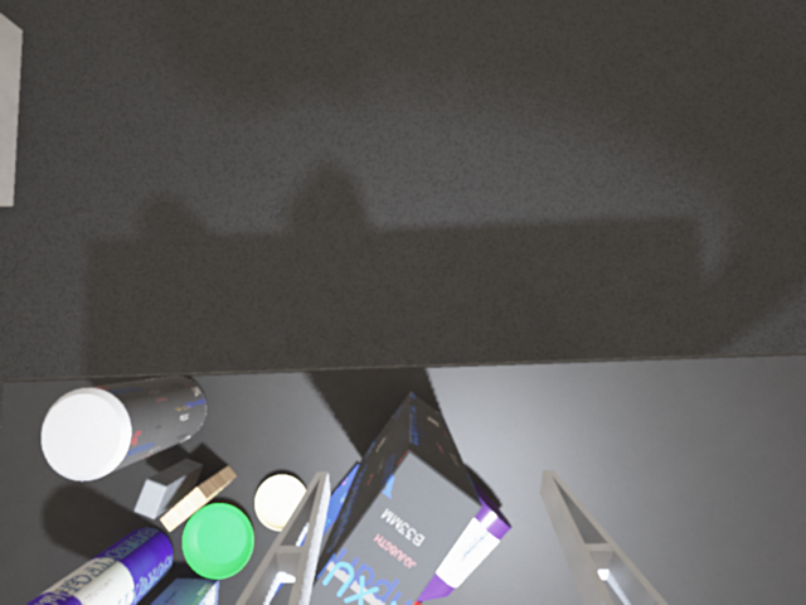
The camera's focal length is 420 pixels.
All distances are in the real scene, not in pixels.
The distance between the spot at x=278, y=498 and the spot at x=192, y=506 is 0.084 metres.
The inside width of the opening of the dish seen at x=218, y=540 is 0.066 metres.
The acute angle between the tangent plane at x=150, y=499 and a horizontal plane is 0 deg.
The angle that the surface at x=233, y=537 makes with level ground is 0 deg.
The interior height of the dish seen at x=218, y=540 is 0.008 metres.
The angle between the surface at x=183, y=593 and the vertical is 0 deg.
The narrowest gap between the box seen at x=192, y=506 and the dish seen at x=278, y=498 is 0.027 metres.
